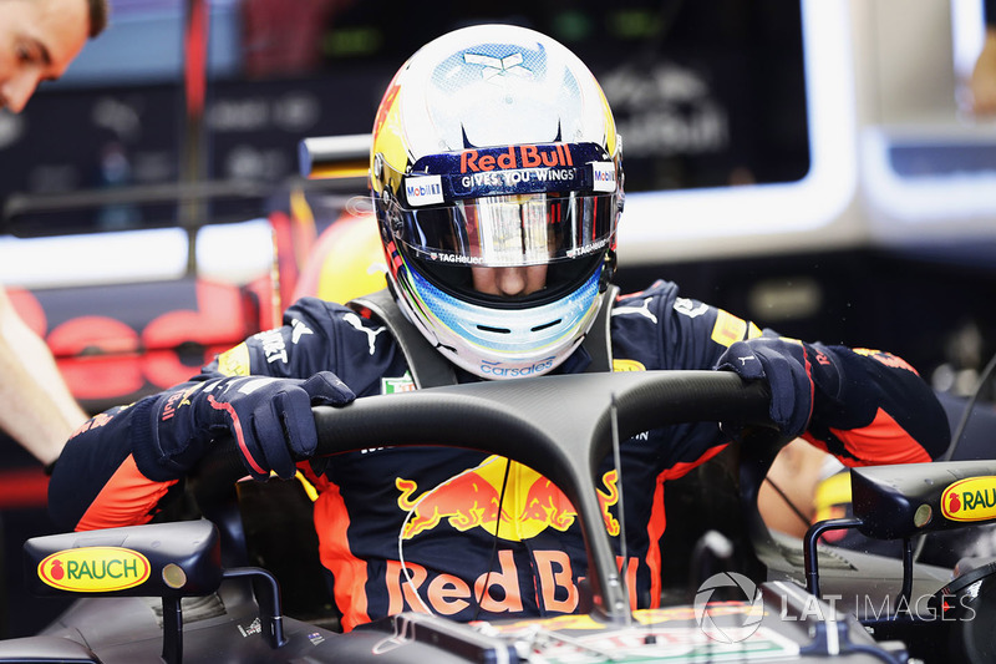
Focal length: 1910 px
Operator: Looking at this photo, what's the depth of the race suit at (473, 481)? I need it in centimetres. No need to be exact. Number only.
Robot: 196
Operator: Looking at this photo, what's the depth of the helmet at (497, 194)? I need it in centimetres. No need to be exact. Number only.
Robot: 192
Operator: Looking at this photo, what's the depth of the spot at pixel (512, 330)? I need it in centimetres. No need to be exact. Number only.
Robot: 199
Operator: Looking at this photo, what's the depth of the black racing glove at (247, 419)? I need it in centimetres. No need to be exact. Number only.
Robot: 177
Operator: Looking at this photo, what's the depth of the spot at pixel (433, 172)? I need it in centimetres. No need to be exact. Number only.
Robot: 195
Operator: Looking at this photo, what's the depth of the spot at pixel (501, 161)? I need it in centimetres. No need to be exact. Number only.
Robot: 192
